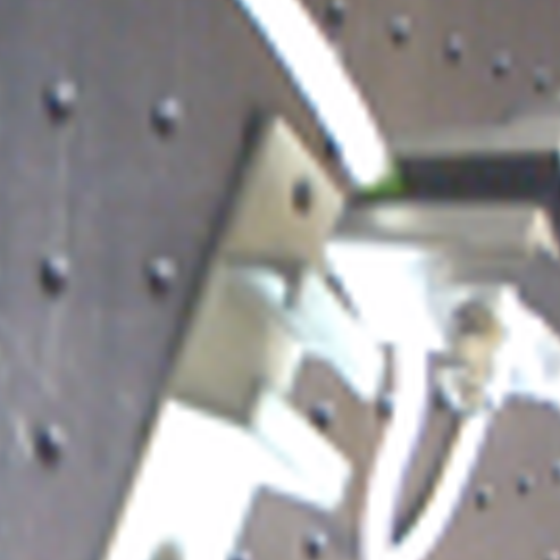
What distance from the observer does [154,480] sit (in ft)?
0.519

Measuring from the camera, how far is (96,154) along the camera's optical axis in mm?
151

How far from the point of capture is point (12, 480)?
142mm

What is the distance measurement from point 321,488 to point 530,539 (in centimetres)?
12.6

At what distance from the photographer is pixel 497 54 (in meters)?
0.236

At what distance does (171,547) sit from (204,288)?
0.123 feet

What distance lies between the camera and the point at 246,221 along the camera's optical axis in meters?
0.171

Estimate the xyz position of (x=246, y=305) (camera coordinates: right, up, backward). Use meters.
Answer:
(-0.007, -0.004, -0.171)

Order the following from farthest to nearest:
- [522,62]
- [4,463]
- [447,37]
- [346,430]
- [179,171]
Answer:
[522,62]
[447,37]
[346,430]
[179,171]
[4,463]

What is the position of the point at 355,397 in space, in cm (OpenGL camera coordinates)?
(1.7, -2.0, -19.9)

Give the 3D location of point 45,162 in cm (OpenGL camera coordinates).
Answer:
(-4.0, 1.5, -14.4)

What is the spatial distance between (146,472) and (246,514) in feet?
0.095

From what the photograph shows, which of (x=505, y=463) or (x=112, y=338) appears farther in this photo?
(x=505, y=463)

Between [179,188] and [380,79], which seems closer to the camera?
[179,188]

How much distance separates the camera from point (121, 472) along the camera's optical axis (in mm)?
157

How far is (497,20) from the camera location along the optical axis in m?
0.235

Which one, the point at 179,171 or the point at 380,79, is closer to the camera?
the point at 179,171

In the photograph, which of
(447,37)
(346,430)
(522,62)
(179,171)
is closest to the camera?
(179,171)

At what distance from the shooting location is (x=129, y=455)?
0.158 m

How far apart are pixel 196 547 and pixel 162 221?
0.047m

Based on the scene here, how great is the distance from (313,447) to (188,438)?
2.5cm

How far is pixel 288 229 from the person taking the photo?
179 millimetres

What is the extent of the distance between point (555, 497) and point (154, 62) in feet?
0.580
